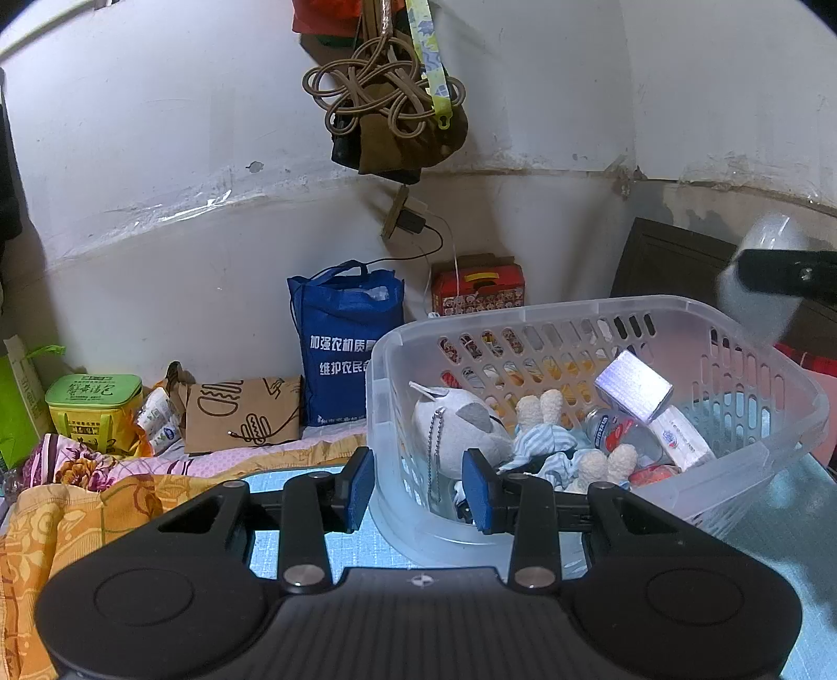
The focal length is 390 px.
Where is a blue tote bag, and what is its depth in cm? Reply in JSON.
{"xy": [341, 315], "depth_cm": 84.7}
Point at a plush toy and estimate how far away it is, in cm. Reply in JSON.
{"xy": [451, 421], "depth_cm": 24.1}
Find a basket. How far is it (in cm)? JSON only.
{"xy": [751, 402], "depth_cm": 21.7}
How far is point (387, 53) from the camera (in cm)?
55.3
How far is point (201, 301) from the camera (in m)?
0.844
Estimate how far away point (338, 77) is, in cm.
58.1
